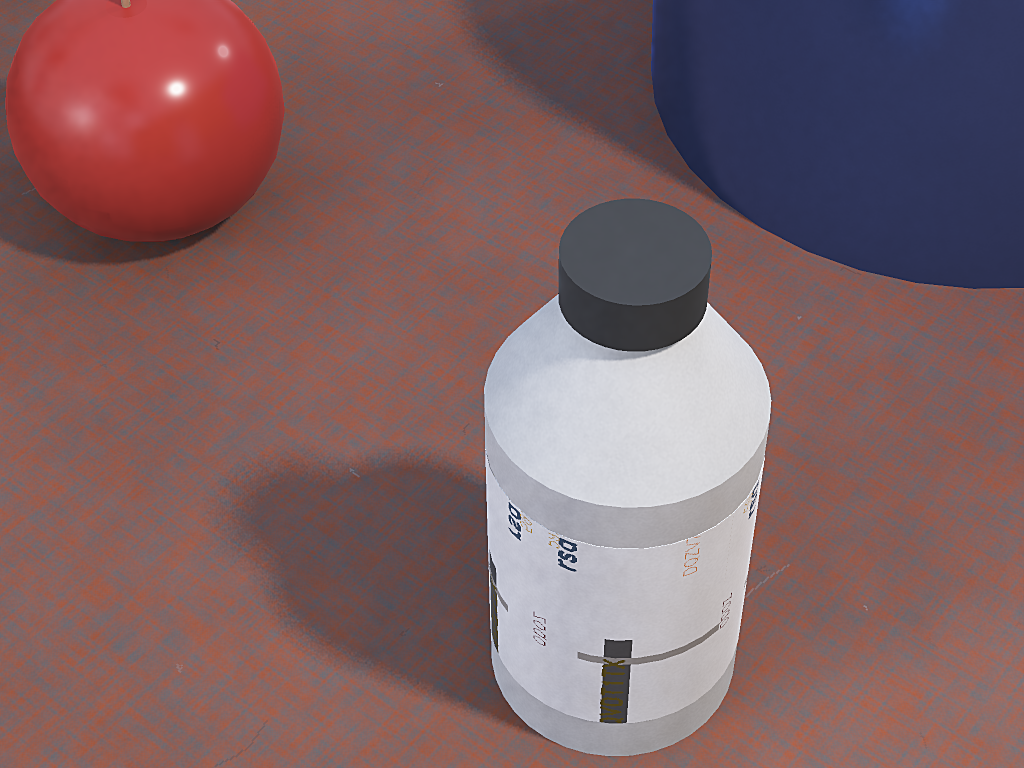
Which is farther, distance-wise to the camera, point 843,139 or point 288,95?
point 288,95

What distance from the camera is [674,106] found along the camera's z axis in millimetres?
588

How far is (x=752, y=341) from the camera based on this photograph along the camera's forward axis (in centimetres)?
54.2

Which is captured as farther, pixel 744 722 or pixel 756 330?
pixel 756 330

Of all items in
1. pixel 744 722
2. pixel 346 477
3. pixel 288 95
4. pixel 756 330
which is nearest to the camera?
pixel 744 722

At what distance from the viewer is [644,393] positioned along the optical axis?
0.372m

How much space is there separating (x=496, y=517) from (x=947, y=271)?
202 mm

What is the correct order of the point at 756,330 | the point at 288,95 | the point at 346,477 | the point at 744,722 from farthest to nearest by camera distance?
1. the point at 288,95
2. the point at 756,330
3. the point at 346,477
4. the point at 744,722

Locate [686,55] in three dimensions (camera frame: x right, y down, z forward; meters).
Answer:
(0.053, -0.099, 0.565)

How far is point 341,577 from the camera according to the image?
487 millimetres

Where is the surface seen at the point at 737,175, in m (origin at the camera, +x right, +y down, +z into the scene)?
(0.068, -0.063, 0.568)

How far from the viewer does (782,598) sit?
0.482 meters

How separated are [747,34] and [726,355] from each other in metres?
0.173

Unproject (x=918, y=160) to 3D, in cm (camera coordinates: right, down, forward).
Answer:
(11.3, -6.2, 52.2)

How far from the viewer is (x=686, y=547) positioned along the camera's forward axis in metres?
0.393

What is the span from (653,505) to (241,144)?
20.9 centimetres

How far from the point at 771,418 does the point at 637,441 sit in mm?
155

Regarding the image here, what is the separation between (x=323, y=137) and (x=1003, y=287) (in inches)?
8.57

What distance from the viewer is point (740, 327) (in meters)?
0.546

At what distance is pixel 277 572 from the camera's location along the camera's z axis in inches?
19.23

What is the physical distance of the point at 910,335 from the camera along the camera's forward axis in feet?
1.781

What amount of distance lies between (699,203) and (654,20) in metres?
0.064

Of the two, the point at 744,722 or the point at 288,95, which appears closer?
the point at 744,722
